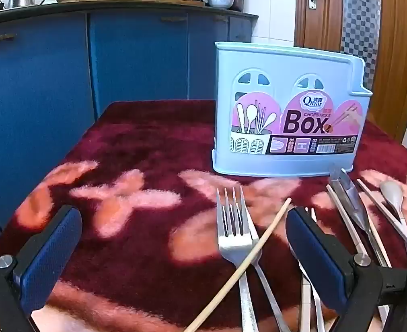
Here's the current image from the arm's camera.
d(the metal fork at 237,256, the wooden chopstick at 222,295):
3.8 centimetres
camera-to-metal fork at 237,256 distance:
17.3 centimetres
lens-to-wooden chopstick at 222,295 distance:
14.0 centimetres
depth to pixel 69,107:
55.7 centimetres
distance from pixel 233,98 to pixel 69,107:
49.7 centimetres
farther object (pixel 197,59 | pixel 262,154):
Pixel 197,59
